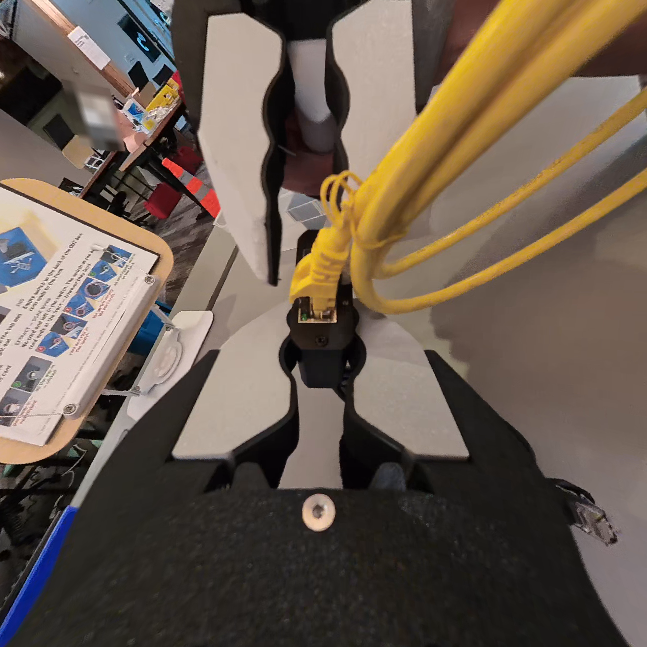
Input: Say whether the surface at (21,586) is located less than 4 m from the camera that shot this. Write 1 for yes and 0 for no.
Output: 1
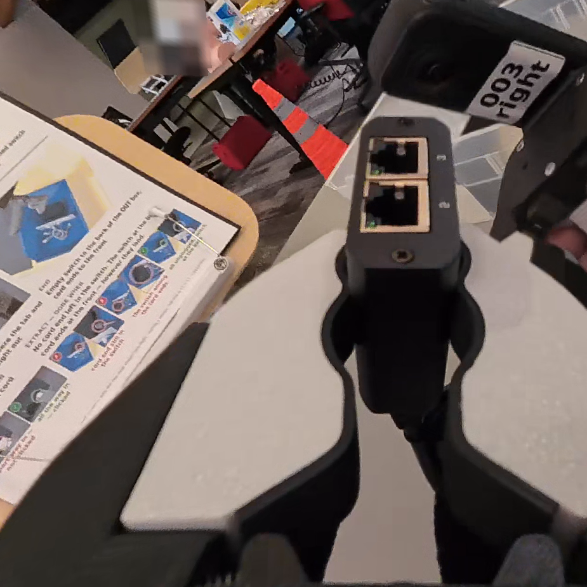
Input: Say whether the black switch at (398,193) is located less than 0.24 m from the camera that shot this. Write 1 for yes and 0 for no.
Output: 1
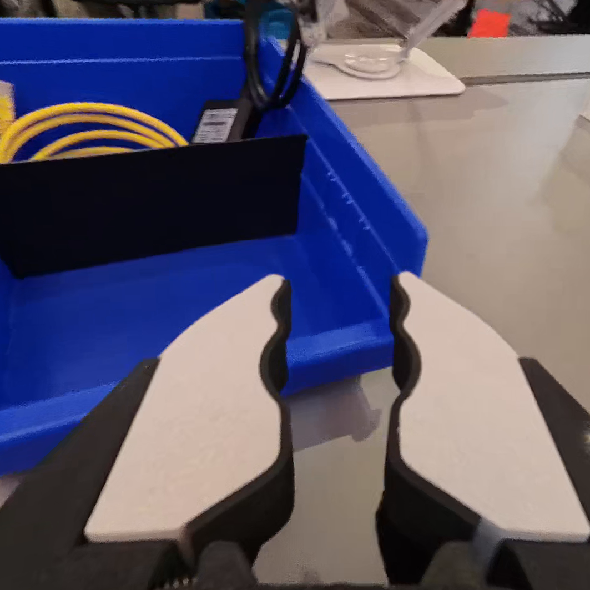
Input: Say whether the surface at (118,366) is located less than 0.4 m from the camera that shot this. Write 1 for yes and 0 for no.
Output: 1
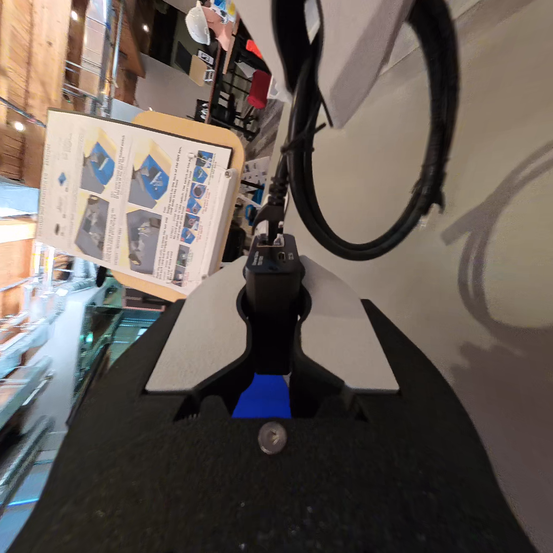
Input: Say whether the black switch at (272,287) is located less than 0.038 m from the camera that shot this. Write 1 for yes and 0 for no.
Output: 0
